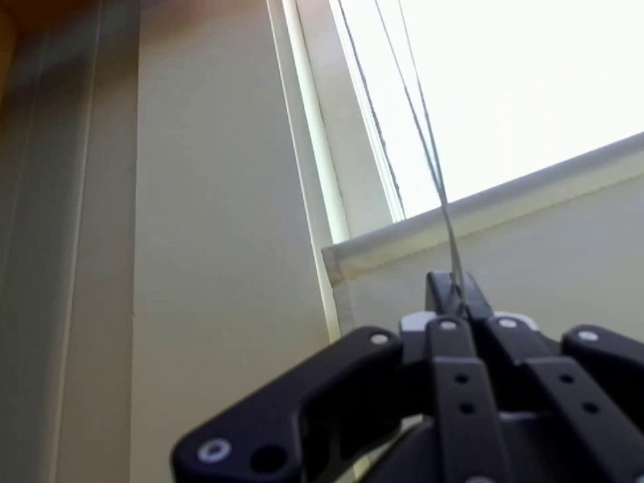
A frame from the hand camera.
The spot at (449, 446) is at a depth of 7.5 cm.
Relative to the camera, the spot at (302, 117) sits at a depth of 40.7 cm.
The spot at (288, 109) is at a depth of 41.0 cm.
